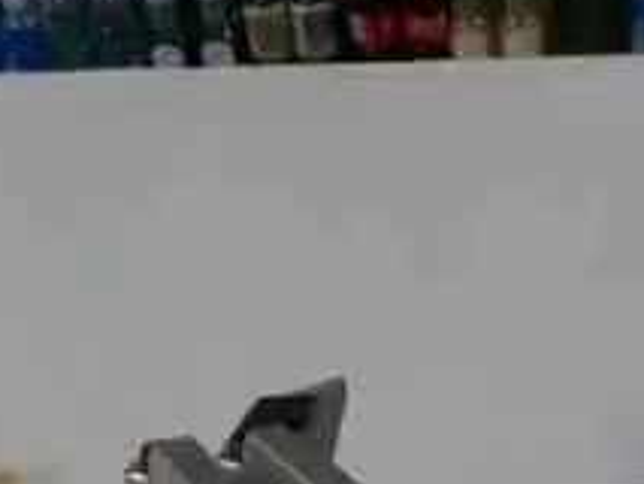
Which is nearer to us in this shot, the surface at <185, 149> or the surface at <204, 319>?
=> Pretty sure it's the surface at <204, 319>.
i need the depth for the surface at <624, 421>
=> That's 0.330 meters.
Does the surface at <22, 249> fall at a range of less than 0.2 meters from the camera?
=> nope
